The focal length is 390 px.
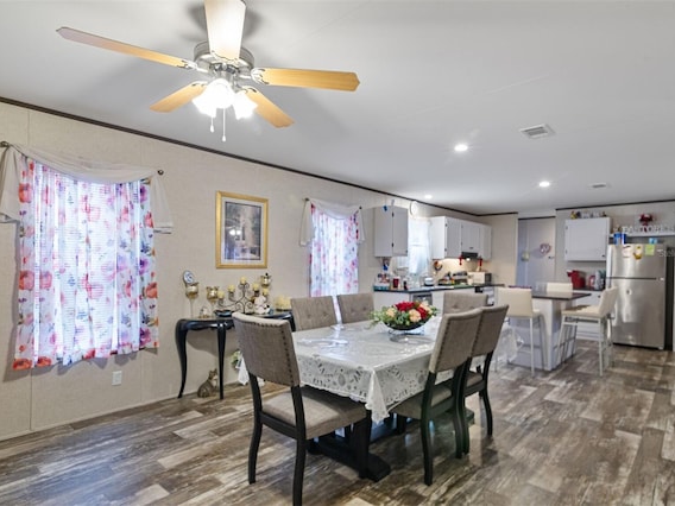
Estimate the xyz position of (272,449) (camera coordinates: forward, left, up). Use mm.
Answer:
(2727, 457, -1379)

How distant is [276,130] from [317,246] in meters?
2.03

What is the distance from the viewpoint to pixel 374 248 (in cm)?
601

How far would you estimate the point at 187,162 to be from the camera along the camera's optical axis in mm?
3742

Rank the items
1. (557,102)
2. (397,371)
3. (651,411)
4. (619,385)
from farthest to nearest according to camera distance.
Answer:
(619,385) → (651,411) → (557,102) → (397,371)

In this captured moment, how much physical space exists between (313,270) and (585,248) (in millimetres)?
5242

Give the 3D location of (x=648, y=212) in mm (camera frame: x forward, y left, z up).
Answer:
(6853, -5241, 693)

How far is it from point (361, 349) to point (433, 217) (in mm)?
5222

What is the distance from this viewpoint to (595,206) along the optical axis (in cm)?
729

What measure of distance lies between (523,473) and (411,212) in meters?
4.85

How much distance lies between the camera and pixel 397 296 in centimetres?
578

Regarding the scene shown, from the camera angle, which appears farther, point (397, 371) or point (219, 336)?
point (219, 336)

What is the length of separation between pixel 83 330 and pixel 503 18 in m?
3.48

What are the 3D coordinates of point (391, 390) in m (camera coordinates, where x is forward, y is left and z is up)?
(2.25, -0.30, -0.78)

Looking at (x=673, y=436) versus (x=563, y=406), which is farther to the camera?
(x=563, y=406)

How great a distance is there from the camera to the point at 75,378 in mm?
3053

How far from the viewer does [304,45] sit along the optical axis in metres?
2.01

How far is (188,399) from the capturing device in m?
3.61

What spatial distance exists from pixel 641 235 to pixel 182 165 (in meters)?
7.14

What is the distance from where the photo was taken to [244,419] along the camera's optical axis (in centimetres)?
320

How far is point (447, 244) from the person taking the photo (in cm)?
718

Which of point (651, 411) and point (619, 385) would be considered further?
point (619, 385)

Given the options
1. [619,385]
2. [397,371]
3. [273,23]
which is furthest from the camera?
[619,385]
